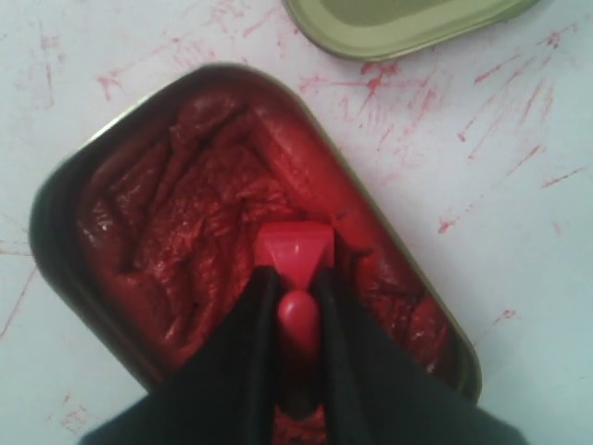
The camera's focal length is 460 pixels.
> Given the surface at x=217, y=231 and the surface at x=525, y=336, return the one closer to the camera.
surface at x=217, y=231
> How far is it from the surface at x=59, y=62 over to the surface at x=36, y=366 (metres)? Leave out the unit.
0.088
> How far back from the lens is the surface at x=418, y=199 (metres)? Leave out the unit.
0.135
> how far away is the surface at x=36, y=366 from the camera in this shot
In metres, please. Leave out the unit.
0.137
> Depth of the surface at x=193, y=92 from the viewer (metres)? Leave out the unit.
0.114
